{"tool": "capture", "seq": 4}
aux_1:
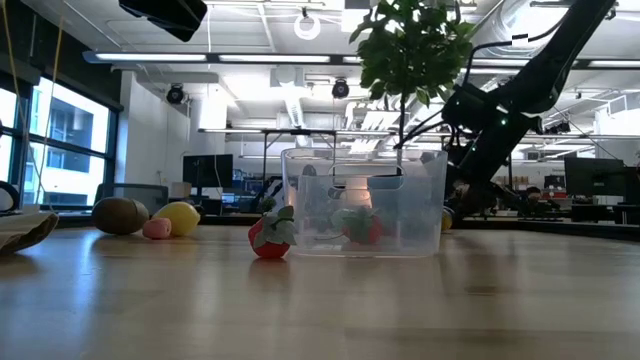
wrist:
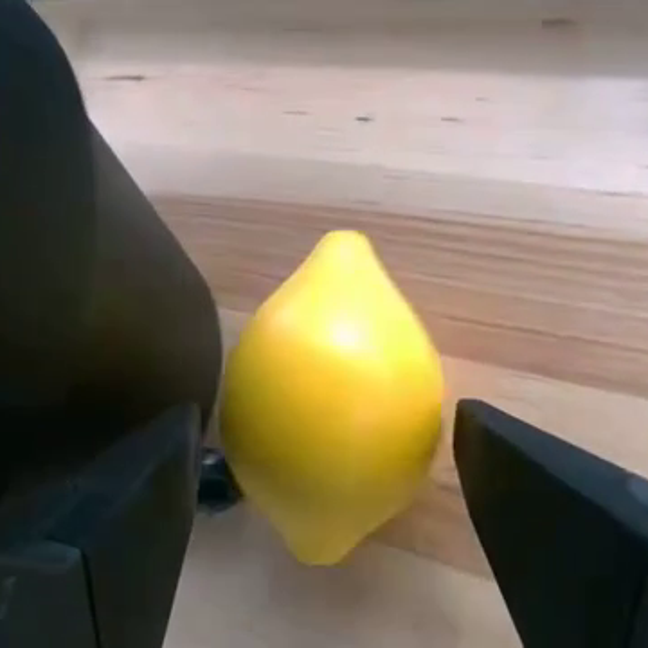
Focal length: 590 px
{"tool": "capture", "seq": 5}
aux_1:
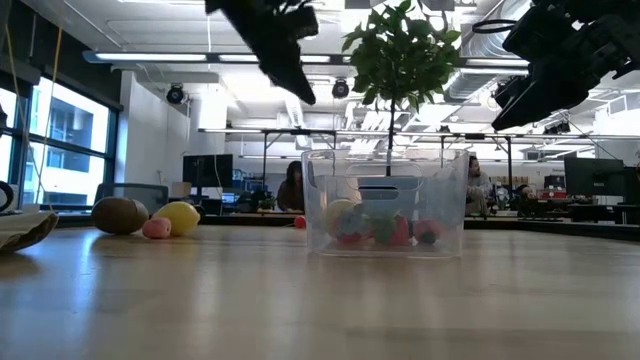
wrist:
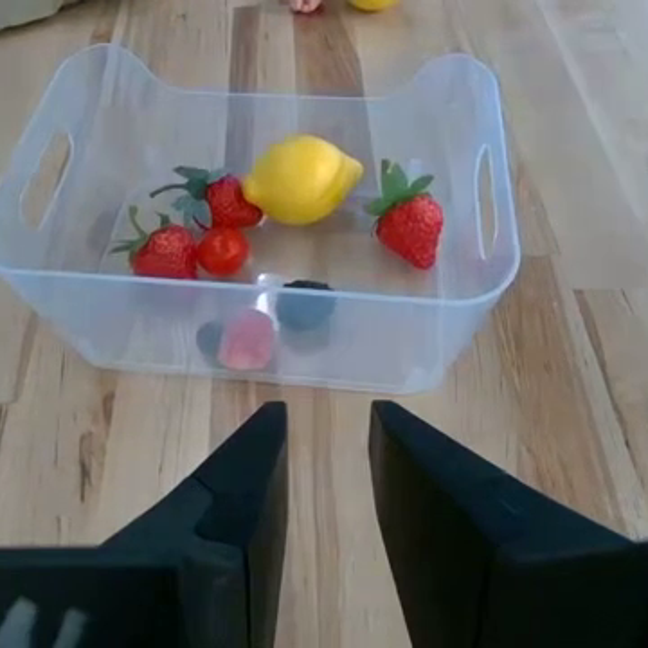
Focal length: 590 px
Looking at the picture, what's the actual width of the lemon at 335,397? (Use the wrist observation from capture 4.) 4.4 cm
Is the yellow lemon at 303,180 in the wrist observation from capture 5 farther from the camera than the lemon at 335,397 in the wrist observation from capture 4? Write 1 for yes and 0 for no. 1
